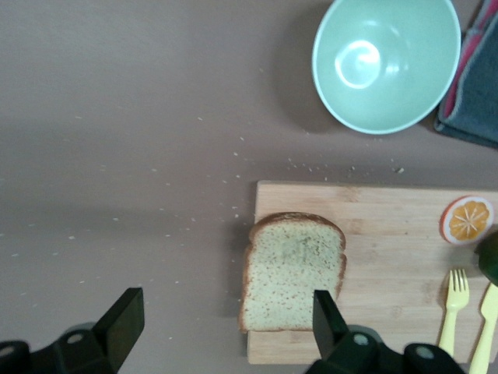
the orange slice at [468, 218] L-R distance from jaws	24.9 centimeters right
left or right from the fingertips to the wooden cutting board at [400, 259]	Right
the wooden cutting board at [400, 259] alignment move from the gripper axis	18.3 centimeters right; 4.1 centimeters down
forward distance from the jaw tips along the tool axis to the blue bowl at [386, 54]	12.9 centimeters
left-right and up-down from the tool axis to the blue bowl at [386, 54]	13.6 centimeters right; 16.8 centimeters up
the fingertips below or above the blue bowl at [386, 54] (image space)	Below
